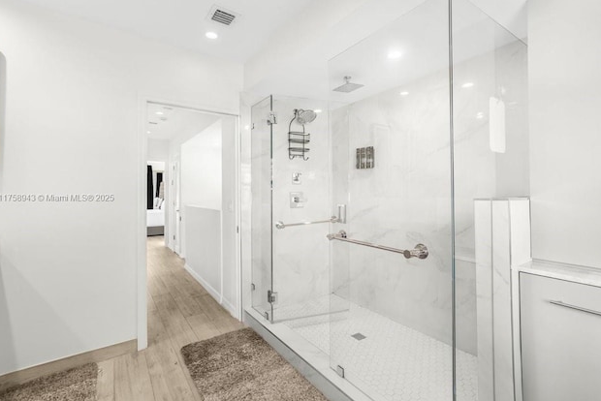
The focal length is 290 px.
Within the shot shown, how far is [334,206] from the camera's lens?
2241mm

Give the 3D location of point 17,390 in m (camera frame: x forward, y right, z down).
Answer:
(1.92, -1.83, 1.23)

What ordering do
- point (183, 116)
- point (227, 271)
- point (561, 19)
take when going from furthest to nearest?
point (183, 116) → point (227, 271) → point (561, 19)

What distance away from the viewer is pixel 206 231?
3989 millimetres

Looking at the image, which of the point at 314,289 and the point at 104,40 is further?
the point at 314,289

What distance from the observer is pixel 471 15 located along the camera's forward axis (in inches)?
57.0

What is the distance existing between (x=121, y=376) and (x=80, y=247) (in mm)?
978

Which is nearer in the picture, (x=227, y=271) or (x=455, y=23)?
(x=455, y=23)

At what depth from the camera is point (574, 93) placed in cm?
142

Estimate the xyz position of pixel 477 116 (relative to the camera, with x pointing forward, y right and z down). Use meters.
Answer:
(1.49, 0.90, -0.43)

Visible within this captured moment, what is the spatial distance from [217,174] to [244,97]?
121cm

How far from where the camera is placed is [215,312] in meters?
3.19

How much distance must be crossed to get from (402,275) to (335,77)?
1414 millimetres

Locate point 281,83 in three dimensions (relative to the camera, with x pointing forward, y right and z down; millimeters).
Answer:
(2698, -175, -1073)

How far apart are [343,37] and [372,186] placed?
100cm

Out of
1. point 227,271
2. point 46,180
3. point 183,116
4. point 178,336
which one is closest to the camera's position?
point 46,180

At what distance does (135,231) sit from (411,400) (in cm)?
229

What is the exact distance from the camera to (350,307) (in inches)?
88.3

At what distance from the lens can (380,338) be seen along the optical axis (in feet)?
6.90

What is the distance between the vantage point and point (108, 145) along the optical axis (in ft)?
7.52

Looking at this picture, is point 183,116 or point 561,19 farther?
point 183,116

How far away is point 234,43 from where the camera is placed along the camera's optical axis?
2540 mm

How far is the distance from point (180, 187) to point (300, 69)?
157 inches
